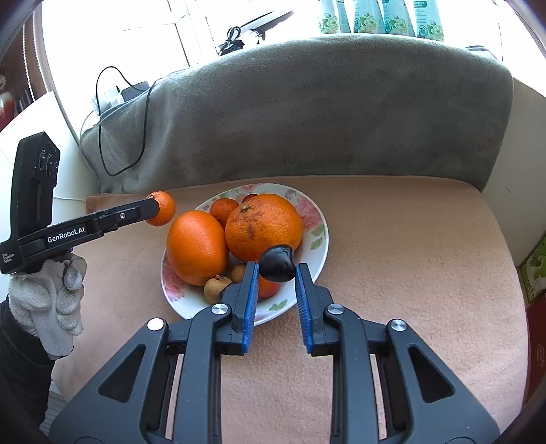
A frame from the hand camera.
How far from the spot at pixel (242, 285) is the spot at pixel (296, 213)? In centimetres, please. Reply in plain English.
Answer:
Between the spot at pixel (296, 213) and the spot at pixel (242, 285), the distance is 10.8 cm.
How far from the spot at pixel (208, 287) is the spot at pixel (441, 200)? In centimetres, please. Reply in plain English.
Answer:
Between the spot at pixel (441, 200) and the spot at pixel (208, 287), the distance is 27.6 cm.
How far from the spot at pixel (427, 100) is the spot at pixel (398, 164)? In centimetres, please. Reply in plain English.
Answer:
Between the spot at pixel (398, 164) and the spot at pixel (427, 100), the distance is 9.3 cm.
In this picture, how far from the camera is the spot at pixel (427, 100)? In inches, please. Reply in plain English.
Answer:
The spot at pixel (427, 100) lies at roughly 6.0 in from the camera.
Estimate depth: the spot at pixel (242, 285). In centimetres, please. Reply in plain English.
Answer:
From where the picture was taken, the spot at pixel (242, 285) is about 9.6 cm away.
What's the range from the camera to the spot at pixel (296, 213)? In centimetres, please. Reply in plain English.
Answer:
The spot at pixel (296, 213) is at a depth of 19.2 cm.
